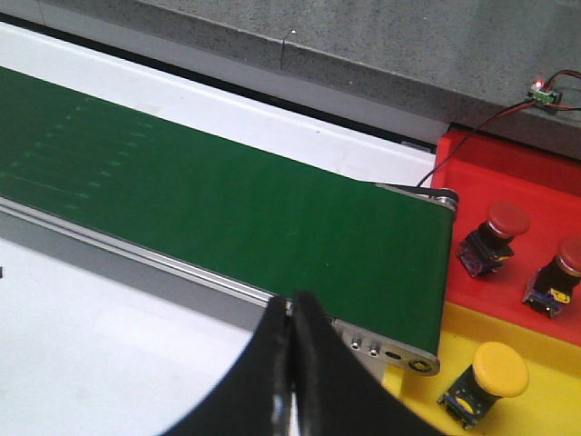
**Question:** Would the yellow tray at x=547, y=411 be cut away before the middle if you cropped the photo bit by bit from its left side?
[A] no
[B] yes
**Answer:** [A]

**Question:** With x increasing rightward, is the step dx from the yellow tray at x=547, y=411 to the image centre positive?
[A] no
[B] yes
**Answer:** [A]

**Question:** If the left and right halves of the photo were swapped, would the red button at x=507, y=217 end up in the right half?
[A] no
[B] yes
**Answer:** [A]

